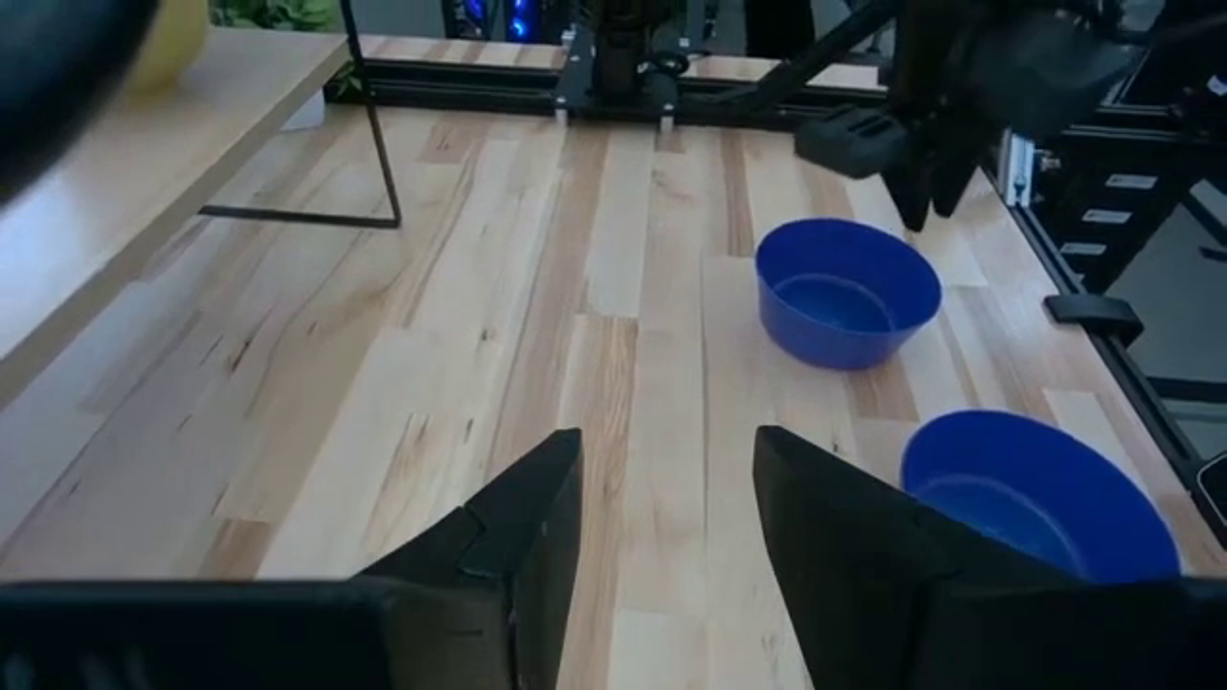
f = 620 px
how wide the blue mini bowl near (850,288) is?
Looks like 12.1 cm.

